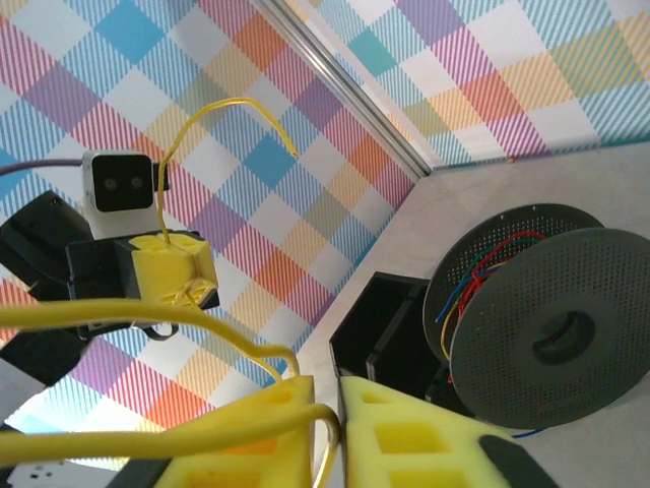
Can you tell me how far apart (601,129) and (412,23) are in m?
0.337

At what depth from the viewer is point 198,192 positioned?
80.0 cm

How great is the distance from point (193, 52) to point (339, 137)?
351mm

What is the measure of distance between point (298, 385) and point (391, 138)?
0.928 meters

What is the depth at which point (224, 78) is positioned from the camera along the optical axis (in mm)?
806

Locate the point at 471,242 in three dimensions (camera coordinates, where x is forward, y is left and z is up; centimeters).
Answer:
(35.5, -13.5, 0.3)

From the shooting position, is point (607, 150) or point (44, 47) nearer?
point (607, 150)

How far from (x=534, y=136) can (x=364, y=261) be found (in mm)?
413

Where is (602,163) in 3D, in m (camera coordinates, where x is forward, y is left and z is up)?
(0.567, -0.405, 0.118)

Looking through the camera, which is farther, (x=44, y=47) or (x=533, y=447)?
(x=44, y=47)

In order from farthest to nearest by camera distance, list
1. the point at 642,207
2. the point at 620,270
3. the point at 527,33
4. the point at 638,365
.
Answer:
the point at 527,33 → the point at 642,207 → the point at 638,365 → the point at 620,270

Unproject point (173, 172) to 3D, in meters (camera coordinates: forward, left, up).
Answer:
(0.778, 0.287, 0.143)

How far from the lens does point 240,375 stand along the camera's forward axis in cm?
86.7

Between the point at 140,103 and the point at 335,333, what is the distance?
55.8 cm

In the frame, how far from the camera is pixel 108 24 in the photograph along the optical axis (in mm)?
717

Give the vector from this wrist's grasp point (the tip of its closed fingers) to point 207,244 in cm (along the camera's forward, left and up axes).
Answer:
(17.5, 7.7, 3.6)

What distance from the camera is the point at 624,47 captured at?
1.589 ft

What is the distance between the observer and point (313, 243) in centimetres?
91.2

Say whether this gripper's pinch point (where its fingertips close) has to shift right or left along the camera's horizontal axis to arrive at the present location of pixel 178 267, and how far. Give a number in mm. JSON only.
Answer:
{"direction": "left", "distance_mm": 88}

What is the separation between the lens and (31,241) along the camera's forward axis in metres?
0.318

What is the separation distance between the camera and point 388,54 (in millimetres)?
754

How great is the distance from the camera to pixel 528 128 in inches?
26.76

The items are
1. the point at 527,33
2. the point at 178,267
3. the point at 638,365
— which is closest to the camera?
the point at 178,267

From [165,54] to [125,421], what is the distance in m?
0.717

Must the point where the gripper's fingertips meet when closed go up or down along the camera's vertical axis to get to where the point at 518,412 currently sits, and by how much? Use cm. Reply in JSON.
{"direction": "down", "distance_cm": 11.4}

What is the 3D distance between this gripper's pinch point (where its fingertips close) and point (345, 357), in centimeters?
56.4

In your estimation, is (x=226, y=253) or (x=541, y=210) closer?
(x=541, y=210)
